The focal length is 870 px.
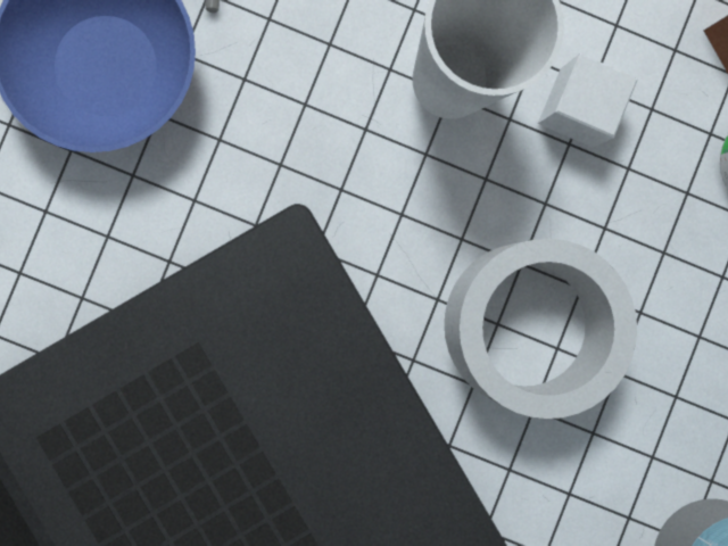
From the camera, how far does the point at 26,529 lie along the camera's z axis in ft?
1.623

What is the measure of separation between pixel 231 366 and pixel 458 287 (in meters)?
0.145

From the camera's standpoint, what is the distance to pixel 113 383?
0.511 meters

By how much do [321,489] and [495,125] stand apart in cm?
24.8

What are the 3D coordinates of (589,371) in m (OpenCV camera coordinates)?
(0.131, 0.057, 0.513)

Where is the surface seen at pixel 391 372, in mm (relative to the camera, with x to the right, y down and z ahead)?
(17, 60, 526)

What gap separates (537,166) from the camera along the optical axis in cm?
54.9

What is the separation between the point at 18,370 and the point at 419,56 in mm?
295

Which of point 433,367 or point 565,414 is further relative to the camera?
point 433,367

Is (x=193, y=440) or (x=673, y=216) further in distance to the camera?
(x=673, y=216)

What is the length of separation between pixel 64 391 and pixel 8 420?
0.037m

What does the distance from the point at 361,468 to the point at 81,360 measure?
18.0cm

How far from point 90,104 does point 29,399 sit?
18.2 cm

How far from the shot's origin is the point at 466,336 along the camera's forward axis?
0.494m

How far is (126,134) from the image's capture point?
50.6 centimetres

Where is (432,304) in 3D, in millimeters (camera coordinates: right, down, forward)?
(43, 19, 541)

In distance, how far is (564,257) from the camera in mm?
500

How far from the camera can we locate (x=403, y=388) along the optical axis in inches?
20.74

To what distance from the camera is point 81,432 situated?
0.508 metres

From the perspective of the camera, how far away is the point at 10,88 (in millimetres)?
491
